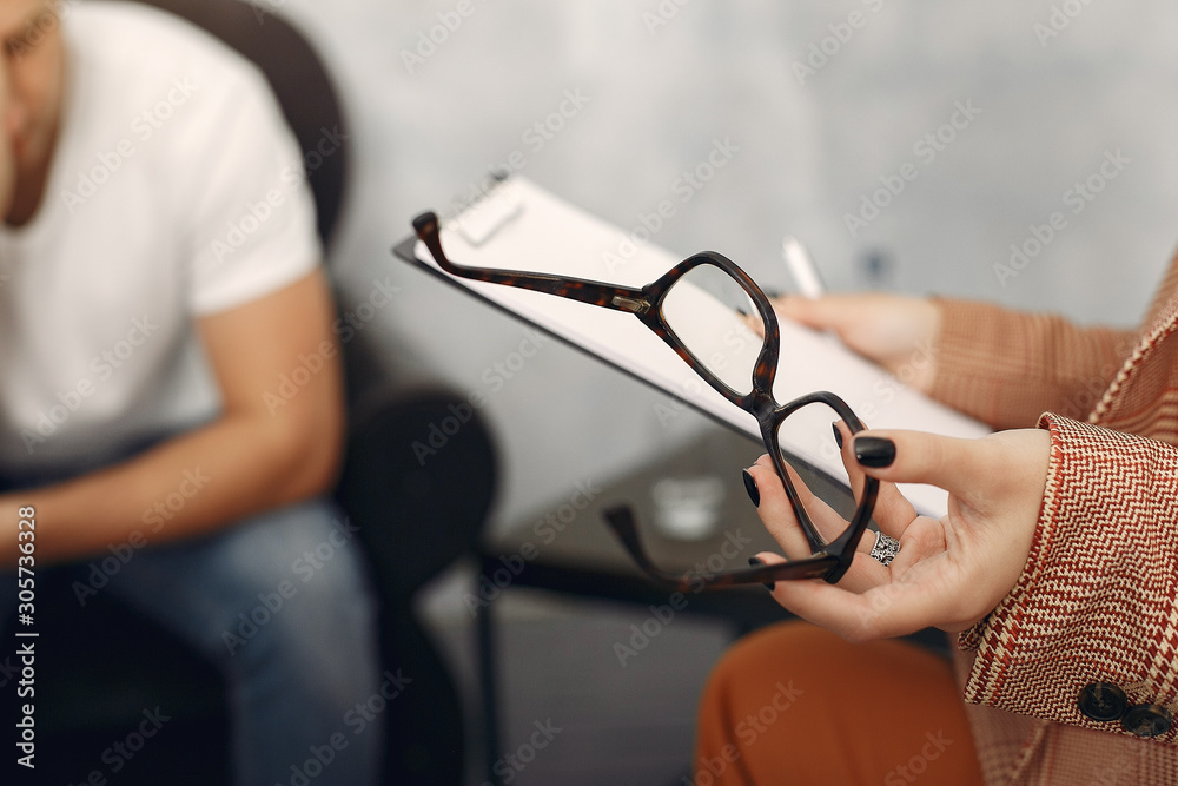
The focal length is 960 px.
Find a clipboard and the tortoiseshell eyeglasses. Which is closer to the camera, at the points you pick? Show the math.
Clipboard: pixel (634, 347), depth ≈ 41.9 cm
Tortoiseshell eyeglasses: pixel (735, 382), depth ≈ 38.1 cm
Depths: 38.1 < 41.9
Closer to the camera: tortoiseshell eyeglasses
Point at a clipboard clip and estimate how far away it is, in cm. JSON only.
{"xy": [488, 216], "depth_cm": 45.0}
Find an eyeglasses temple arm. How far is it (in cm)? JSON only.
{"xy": [531, 281], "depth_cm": 35.6}
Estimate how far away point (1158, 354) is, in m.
0.384
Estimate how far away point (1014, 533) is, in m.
0.326
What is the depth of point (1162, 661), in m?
0.330
